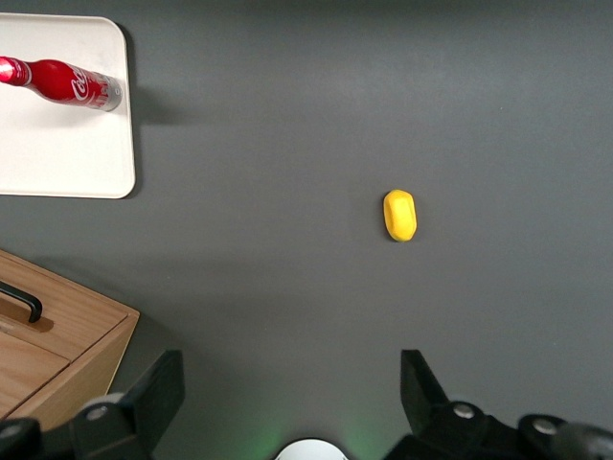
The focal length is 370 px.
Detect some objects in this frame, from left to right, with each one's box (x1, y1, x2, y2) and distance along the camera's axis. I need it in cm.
white tray: [0, 13, 135, 198]; 58.5 cm
red bottle: [0, 57, 122, 111]; 44.0 cm
wooden box: [0, 251, 139, 429]; 45.9 cm
yellow object: [383, 190, 417, 242]; 55.6 cm

